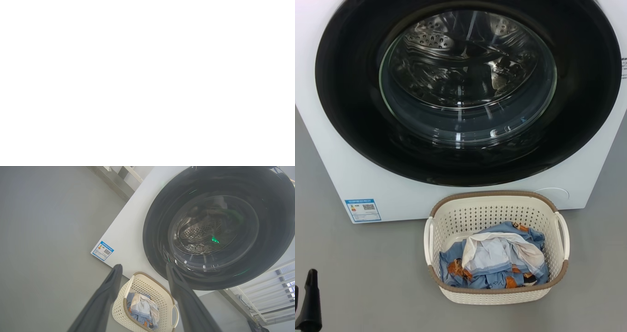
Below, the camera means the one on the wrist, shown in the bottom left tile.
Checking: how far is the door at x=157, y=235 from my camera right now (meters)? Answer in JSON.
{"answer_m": 0.392}
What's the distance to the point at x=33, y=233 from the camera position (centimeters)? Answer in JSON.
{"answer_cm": 43.4}
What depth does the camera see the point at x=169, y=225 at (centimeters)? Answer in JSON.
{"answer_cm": 38.4}
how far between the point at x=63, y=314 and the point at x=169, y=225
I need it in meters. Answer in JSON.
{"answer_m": 0.459}
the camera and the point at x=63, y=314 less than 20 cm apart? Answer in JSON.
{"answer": false}
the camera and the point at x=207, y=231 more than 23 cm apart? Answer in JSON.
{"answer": true}
